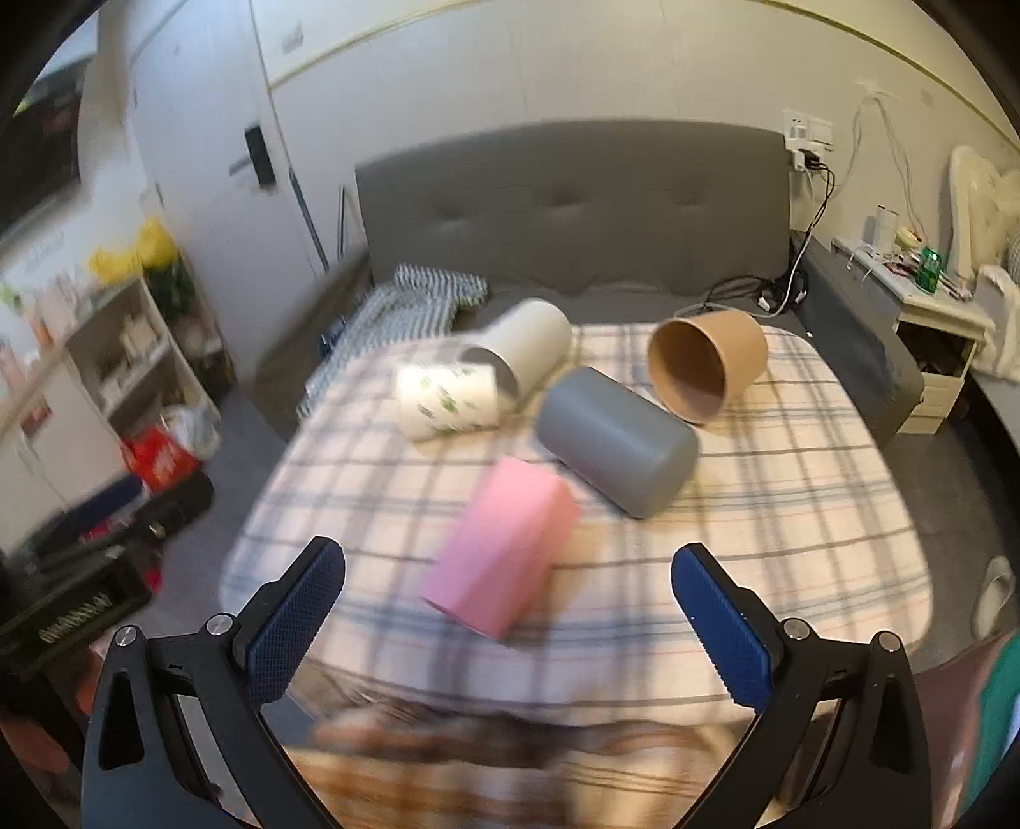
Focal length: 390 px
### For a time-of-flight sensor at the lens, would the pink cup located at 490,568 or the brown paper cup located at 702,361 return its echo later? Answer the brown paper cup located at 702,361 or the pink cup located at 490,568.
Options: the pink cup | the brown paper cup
the brown paper cup

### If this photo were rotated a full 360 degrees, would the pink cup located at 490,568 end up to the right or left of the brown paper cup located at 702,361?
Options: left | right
left

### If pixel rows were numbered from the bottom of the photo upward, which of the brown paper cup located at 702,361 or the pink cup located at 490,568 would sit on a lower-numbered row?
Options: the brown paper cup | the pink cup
the pink cup

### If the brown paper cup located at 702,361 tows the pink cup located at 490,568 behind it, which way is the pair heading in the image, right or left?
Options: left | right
right

